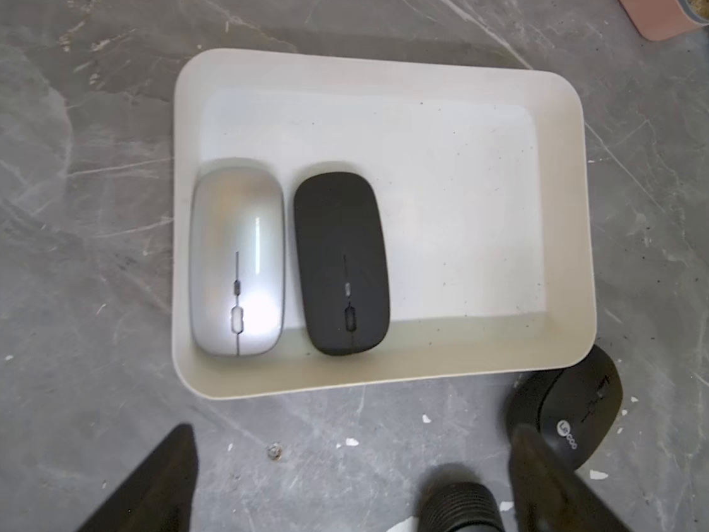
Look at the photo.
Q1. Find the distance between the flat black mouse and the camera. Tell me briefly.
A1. About 270 mm.

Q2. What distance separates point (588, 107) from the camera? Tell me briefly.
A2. That's 336 mm.

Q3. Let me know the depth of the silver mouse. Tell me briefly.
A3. It's roughly 252 mm from the lens.

